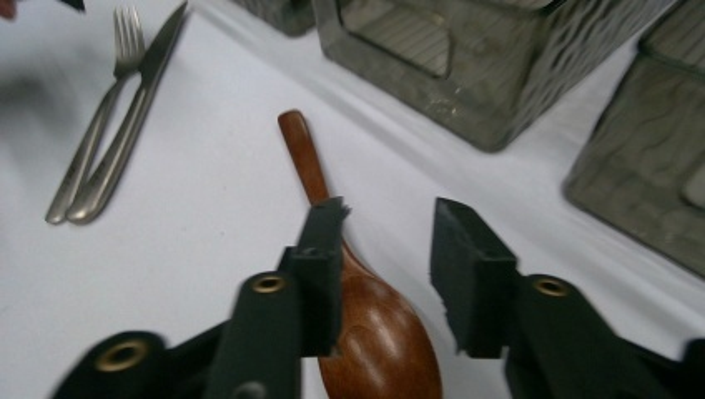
- Compare the spot at pixel x=439, y=359 with the spot at pixel x=165, y=195: which one is closer to the camera? Reply in plain English.
- Checking the spot at pixel x=439, y=359 against the spot at pixel x=165, y=195, the one with less depth is the spot at pixel x=439, y=359.
- Is there a wooden spoon in this image?
- Yep
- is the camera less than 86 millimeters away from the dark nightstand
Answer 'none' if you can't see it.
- none
- Estimate the real-world distance between the spot at pixel x=386, y=308 and the spot at pixel x=311, y=110. Give it in millimetres. Reply in plain English.
- The segment joining the spot at pixel x=386, y=308 and the spot at pixel x=311, y=110 has a length of 146 millimeters.
